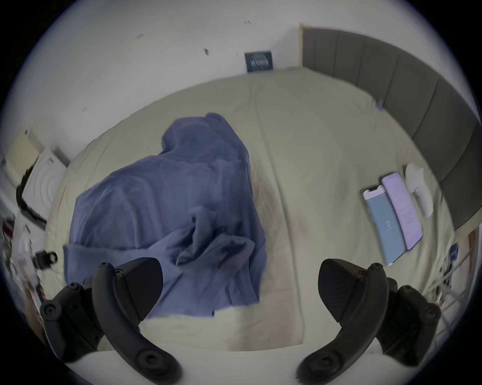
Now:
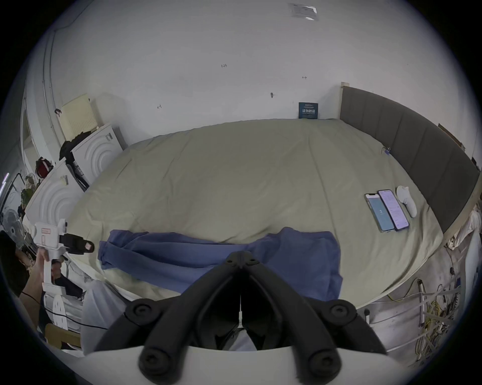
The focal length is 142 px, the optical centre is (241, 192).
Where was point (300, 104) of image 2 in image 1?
[247, 55]
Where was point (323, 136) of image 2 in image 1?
[280, 88]
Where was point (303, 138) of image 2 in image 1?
[247, 95]
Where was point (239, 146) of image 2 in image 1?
[153, 132]
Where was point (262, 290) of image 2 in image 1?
on the gripper
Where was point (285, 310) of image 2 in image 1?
on the gripper
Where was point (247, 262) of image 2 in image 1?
on the gripper
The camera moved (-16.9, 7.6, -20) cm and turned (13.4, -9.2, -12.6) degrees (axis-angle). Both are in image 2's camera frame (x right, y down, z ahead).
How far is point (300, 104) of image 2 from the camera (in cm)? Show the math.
Same point in image 1: (247, 55)
Lens distortion: too large to triangulate
Depth by eye ≈ 95.4 cm
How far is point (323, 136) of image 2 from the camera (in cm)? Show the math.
Same point in image 1: (280, 88)
Lens distortion: too large to triangulate
Depth by eye ≈ 64.6 cm
